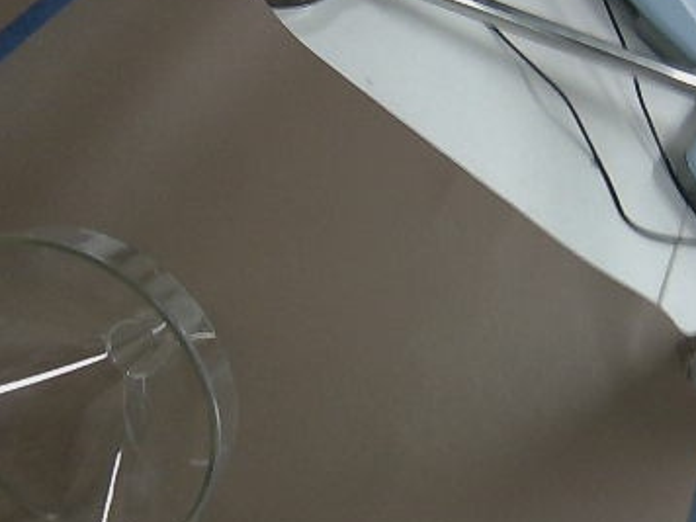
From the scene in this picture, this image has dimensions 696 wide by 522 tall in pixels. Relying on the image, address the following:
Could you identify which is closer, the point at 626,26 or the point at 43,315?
the point at 43,315

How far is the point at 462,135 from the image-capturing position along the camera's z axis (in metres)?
0.641

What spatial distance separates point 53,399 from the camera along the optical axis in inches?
13.06

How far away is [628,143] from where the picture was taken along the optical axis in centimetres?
72.3

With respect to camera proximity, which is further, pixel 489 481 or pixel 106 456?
pixel 489 481

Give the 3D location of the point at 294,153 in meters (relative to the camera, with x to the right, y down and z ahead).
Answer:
(-0.025, -0.051, 0.432)

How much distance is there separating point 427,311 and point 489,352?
1.47 inches

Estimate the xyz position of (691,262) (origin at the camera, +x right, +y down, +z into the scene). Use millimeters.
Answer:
(265, 1, 696)

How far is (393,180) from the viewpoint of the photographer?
17.80 inches

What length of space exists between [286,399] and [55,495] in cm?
9.8

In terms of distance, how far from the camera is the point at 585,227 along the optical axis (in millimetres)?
659

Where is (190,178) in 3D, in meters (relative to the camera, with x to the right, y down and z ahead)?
(-0.068, -0.036, 0.400)

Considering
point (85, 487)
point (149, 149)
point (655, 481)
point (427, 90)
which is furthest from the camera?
point (427, 90)

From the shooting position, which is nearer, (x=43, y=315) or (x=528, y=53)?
(x=43, y=315)

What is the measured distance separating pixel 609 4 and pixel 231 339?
56.0 centimetres

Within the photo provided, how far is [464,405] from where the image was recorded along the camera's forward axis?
1.354ft

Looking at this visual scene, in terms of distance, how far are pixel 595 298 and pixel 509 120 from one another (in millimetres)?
227

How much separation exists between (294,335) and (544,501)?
0.454 ft

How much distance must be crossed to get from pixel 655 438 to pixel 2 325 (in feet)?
1.035

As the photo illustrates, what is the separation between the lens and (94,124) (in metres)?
0.390

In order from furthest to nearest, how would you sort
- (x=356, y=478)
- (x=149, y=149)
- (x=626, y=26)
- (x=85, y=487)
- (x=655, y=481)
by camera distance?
1. (x=626, y=26)
2. (x=655, y=481)
3. (x=149, y=149)
4. (x=356, y=478)
5. (x=85, y=487)

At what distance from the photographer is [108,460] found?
331mm

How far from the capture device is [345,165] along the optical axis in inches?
17.41
